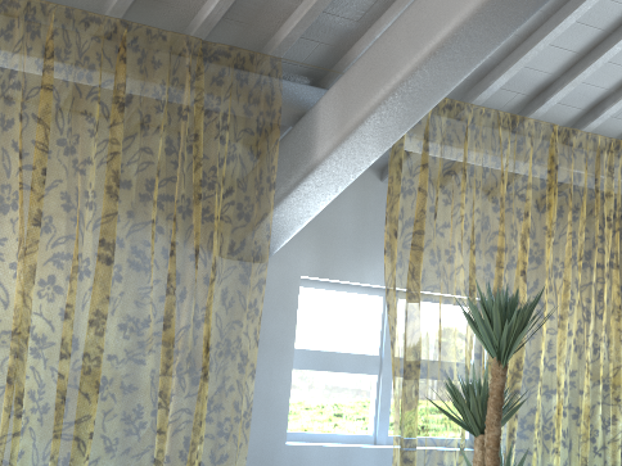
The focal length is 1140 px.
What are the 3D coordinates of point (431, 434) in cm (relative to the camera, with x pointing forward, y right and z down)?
(1189, 123, 206)

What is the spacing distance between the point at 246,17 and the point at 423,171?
1142 centimetres

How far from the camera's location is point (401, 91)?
506 centimetres

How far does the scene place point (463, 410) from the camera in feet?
15.7

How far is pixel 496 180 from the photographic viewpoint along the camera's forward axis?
12.8 metres

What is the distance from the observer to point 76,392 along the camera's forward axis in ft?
32.5

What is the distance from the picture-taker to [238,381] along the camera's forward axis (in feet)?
35.5

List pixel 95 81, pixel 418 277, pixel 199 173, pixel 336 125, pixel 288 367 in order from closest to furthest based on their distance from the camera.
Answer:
pixel 336 125
pixel 288 367
pixel 95 81
pixel 199 173
pixel 418 277

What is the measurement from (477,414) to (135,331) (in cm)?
619

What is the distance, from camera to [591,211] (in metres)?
13.6

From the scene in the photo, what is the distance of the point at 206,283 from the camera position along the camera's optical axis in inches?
419

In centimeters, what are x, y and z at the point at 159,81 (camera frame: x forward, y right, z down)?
(1055, -141, -141)

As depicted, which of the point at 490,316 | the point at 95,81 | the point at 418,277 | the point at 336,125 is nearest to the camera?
the point at 490,316

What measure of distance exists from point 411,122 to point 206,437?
591 cm

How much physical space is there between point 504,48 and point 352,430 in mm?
2439

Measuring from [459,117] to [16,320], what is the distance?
5716 mm

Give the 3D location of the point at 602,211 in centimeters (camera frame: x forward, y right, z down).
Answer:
(1358, 346, -26)

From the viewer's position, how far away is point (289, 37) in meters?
5.42

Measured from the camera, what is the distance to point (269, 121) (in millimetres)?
10838

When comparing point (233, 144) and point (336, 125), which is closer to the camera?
point (336, 125)

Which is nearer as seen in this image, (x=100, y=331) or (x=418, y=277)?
(x=100, y=331)

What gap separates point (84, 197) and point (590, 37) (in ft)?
18.8

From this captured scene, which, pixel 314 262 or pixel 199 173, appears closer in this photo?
pixel 314 262
